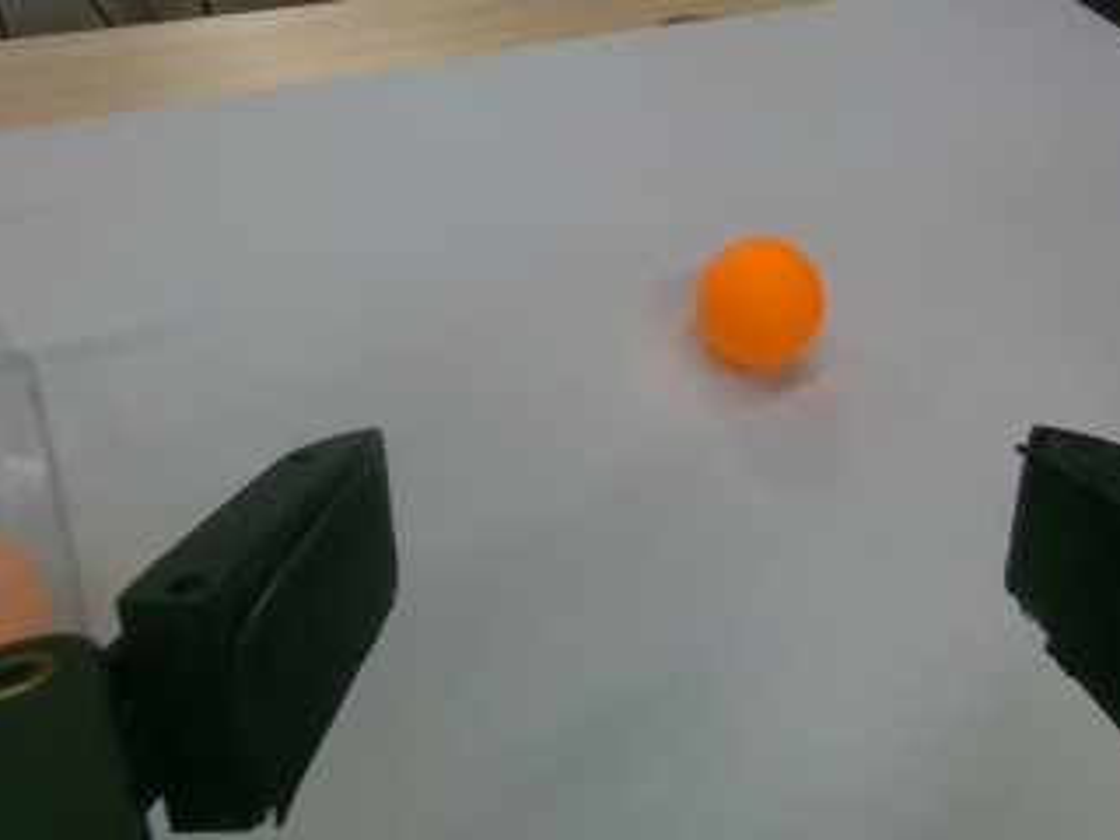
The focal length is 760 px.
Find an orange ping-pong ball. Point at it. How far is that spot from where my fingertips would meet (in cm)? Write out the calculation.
Where the fingertips would meet: pixel (691, 470), depth: about 11.4 cm
Orange ping-pong ball: pixel (757, 306), depth: about 22.3 cm
Forward = object depth - fingertip depth = 22.3 - 11.4 = 10.9 cm
Right of the fingertips: about 2.9 cm
Down from the fingertips: about -4.1 cm
Distance = sqrt(forward^2 + right^2 + down^2) = sqrt(10.9^2 + 2.9^2 + (-4.1)^2) = 12.0 cm
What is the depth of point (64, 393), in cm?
20.4
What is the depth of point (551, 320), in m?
0.247
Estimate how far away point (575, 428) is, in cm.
22.3
